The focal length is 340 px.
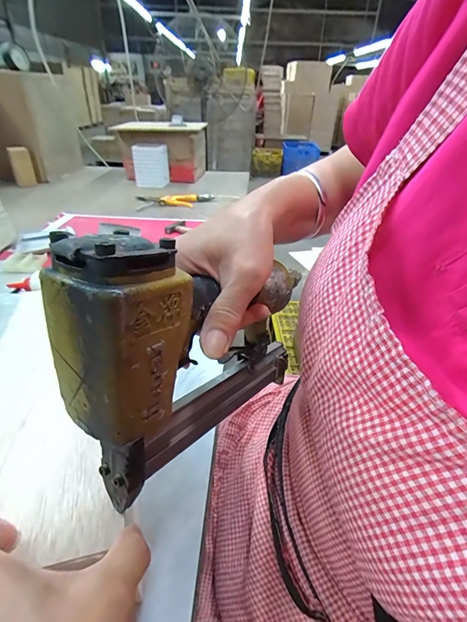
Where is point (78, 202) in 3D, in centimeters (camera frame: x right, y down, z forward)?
(-56.5, -39.4, 124.5)

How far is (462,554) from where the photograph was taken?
11.8 cm

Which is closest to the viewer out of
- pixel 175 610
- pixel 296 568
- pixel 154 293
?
pixel 154 293

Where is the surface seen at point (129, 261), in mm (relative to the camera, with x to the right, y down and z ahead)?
(-46, -22, 150)

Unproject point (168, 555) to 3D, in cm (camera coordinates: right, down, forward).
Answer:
(-5.3, 20.1, 28.0)

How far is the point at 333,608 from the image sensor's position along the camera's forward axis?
0.253 metres

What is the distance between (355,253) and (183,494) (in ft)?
0.876

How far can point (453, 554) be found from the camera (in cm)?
12.0

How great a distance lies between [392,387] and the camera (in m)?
0.145

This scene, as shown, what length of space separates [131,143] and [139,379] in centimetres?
134.3

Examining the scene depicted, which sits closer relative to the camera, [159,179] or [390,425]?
[390,425]

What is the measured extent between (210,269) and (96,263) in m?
0.093

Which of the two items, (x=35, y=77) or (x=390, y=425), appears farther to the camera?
(x=35, y=77)

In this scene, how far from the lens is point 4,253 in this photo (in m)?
0.818

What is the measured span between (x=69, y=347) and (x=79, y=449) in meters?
0.135

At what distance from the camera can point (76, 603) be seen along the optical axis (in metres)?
0.147

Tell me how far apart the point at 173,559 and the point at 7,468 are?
14.8cm

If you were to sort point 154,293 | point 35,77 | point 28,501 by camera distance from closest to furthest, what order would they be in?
point 154,293 → point 28,501 → point 35,77

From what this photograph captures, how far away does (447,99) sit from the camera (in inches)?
7.03

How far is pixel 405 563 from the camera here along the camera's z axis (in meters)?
0.134

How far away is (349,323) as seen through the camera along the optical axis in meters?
0.173

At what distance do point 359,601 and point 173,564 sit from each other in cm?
14.1

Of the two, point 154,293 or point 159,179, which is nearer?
point 154,293
